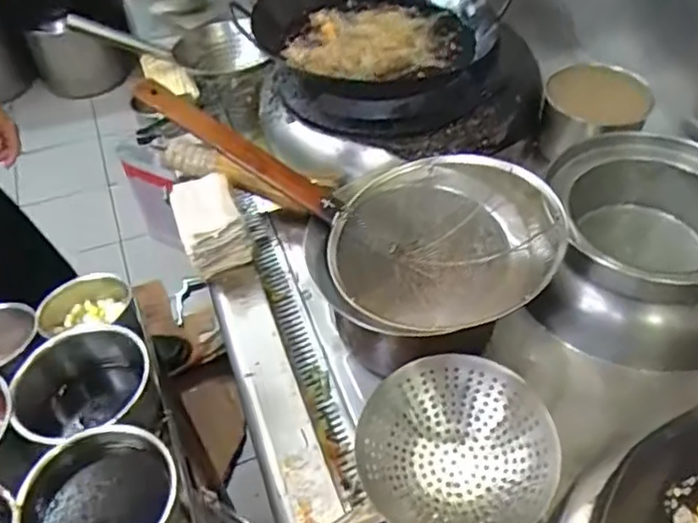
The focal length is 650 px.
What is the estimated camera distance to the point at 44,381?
0.845 meters

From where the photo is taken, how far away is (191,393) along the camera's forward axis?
5.646 feet

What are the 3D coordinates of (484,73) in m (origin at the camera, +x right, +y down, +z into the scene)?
(0.227, -0.315, 1.080)

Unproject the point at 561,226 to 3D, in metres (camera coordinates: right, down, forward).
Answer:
(0.254, -0.042, 0.769)

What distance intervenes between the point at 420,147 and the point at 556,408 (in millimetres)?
462

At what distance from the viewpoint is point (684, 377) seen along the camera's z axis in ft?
2.896

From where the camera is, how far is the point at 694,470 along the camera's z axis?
619 millimetres

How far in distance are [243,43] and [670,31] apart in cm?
92.3

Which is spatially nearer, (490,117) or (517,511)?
(517,511)

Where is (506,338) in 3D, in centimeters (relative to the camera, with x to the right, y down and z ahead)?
(22.6, 11.1, 92.3)

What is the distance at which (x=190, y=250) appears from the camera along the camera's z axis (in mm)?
926

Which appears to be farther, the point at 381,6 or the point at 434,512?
the point at 381,6

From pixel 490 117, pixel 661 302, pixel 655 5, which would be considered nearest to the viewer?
pixel 661 302

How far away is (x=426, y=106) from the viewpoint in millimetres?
1041

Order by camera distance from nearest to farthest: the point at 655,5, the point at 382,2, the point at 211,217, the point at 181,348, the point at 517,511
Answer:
1. the point at 517,511
2. the point at 211,217
3. the point at 382,2
4. the point at 655,5
5. the point at 181,348

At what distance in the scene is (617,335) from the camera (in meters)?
0.926

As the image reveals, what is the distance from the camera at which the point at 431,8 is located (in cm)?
119.1

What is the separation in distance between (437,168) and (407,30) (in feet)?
1.247

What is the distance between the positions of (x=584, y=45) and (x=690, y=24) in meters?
0.219

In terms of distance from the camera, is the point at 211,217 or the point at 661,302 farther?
the point at 211,217

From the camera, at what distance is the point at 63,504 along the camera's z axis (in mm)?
711

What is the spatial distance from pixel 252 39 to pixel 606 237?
807 mm

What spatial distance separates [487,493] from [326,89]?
671 millimetres
